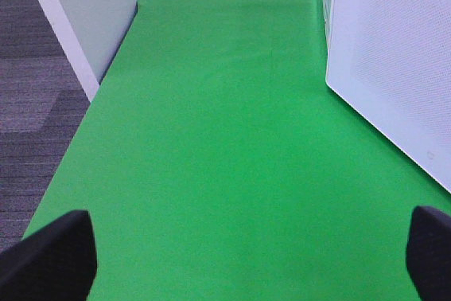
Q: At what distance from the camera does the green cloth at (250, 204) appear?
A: It's about 0.429 m away.
